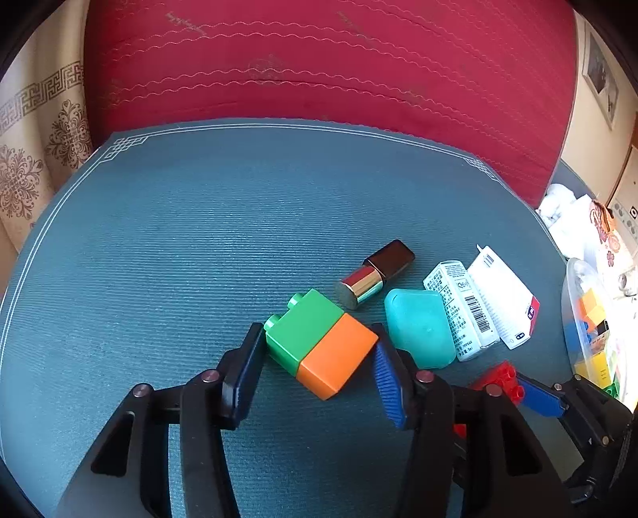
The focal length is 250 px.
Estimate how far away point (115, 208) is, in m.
0.177
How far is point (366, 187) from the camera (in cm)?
24.7
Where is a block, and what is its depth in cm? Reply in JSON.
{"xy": [337, 355], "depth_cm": 9.8}
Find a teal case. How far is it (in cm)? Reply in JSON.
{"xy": [415, 313], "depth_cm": 13.4}
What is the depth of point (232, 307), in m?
0.140
